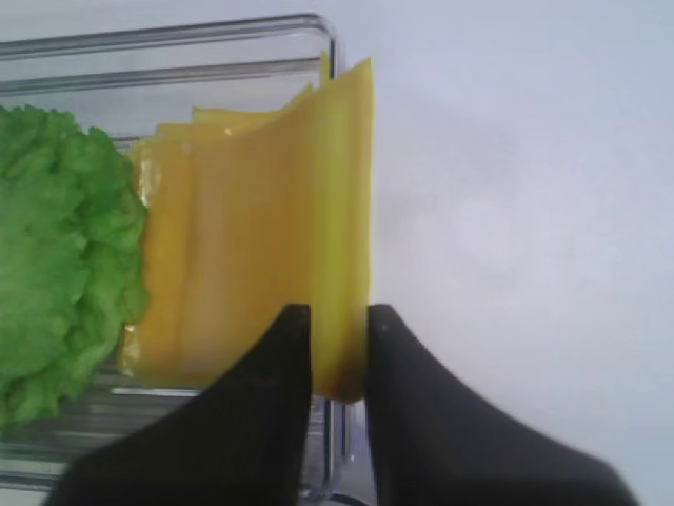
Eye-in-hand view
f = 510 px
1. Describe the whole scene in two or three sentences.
A dark two-fingered gripper reaches in from the bottom of the view and is at the edge of some yellow slices that look like cheese. The slices sit in a clear container on a plain pale surface. A clump of ruffled green lettuce is on the left.
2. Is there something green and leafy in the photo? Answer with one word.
Yes
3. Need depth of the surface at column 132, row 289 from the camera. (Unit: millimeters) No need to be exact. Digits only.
179
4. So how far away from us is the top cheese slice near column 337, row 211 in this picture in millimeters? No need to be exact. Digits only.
133
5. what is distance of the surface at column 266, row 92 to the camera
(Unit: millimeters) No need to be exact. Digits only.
213
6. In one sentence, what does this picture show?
It shows a dark gripper at the edge of yellow, cheese-like slices in a clear container, with leafy green lettuce beside them.
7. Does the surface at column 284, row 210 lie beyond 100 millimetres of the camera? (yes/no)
Yes.
